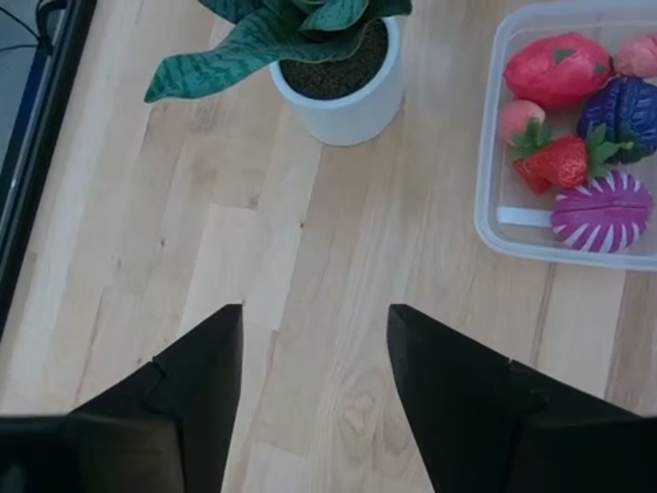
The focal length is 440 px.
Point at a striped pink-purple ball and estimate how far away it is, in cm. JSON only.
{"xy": [601, 217], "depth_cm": 27.7}
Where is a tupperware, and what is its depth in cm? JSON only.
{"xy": [583, 130], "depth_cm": 29.4}
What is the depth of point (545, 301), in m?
0.32
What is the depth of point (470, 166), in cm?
34.8
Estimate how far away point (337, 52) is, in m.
0.26
